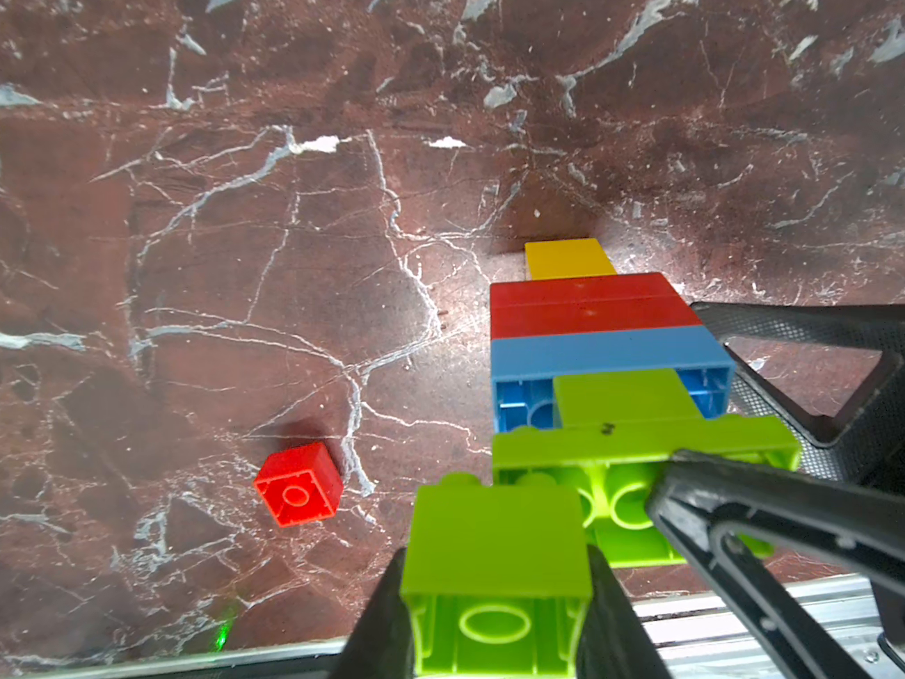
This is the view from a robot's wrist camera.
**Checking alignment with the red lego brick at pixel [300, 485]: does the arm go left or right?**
left

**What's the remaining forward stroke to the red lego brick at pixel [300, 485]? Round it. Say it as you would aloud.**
eleven centimetres

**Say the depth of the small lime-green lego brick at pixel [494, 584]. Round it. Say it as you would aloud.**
eight centimetres

